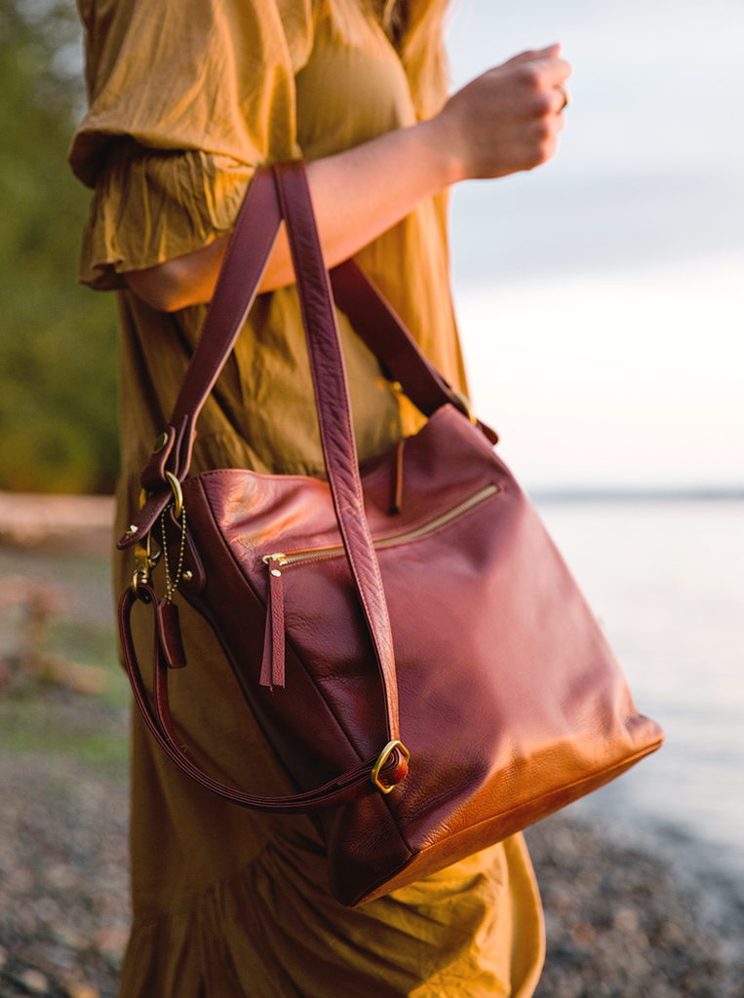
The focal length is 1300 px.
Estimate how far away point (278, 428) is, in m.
1.002
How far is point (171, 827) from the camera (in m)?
1.057
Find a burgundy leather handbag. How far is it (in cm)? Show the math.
Position in the image: (377, 600)
Edge pixels: (243, 207), (492, 840)
Span in pixels = sqrt((492 - 243)^2 + (840 - 207)^2) = 680 px
Real span: about 47.3 cm
Depth = focal length * real span / span in pixels = 1300 * 47.3 / 680 = 90.4 cm
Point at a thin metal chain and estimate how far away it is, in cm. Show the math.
Position in the image: (179, 556)
Edge pixels: (169, 601), (170, 507)
Span in pixels = sqrt((170 - 169)^2 + (601 - 507)^2) = 94 px
Real span: about 6.5 cm
Depth = focal length * real span / span in pixels = 1300 * 6.5 / 94 = 89.9 cm
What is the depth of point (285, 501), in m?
0.924
